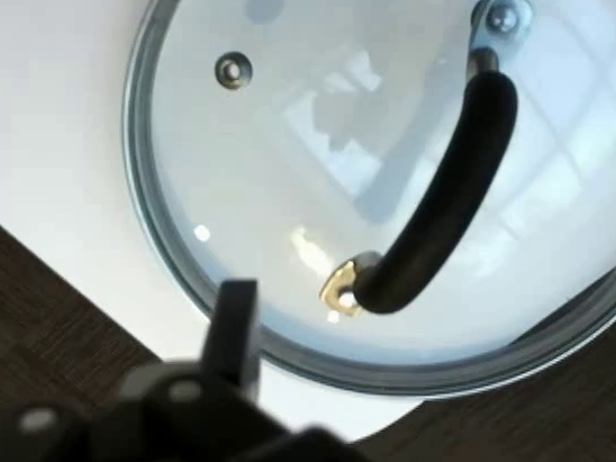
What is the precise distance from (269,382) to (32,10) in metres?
0.146

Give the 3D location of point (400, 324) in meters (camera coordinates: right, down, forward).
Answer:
(0.032, 0.032, 0.285)

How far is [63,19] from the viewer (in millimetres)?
245

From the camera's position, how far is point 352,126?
258mm

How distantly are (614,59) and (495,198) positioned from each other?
0.184 ft

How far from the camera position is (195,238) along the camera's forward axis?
10.71 inches

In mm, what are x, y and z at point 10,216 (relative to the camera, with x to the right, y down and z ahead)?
(-96, -5, 268)

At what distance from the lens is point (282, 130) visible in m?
0.259

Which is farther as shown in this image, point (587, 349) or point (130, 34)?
point (587, 349)

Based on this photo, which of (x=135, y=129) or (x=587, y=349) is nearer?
(x=135, y=129)

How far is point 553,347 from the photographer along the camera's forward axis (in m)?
0.275

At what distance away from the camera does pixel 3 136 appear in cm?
25.8

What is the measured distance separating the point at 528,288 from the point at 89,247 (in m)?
0.147

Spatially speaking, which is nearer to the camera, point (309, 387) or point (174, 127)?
point (174, 127)

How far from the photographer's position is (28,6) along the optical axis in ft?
0.800

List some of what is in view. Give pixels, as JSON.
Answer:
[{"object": "glass lid", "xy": [419, 114]}]

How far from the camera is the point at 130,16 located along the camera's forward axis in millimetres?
245

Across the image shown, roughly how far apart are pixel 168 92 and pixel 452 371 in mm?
135
